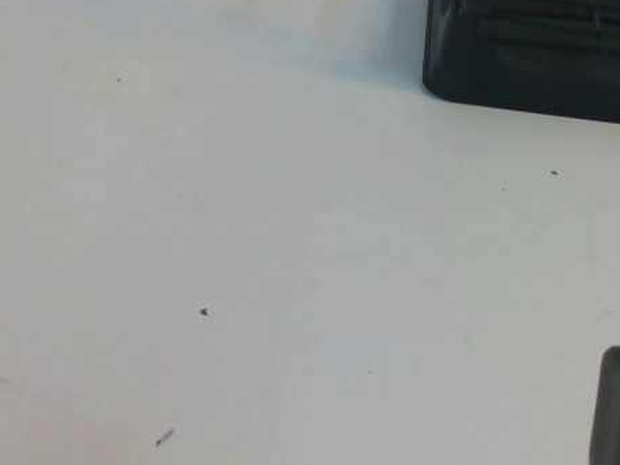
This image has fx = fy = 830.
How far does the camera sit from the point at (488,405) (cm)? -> 28 centimeters
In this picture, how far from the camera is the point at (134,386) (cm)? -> 29 centimeters
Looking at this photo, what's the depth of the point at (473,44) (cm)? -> 38 centimeters
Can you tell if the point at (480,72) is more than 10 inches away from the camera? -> yes
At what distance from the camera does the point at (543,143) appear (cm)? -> 37 centimeters
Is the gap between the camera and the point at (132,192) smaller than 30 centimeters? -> no
